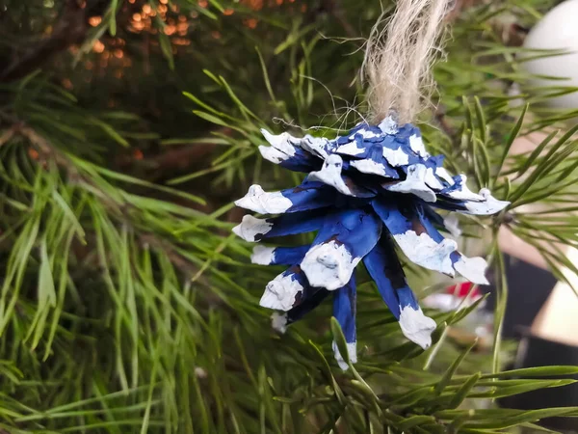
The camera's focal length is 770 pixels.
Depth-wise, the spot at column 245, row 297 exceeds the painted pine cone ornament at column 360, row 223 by 2 in.
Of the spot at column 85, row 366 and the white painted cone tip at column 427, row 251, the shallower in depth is the white painted cone tip at column 427, row 251.
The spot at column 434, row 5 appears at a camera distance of 6 in.
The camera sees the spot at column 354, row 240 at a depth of 6 in.
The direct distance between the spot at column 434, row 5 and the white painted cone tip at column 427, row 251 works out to 2 in.
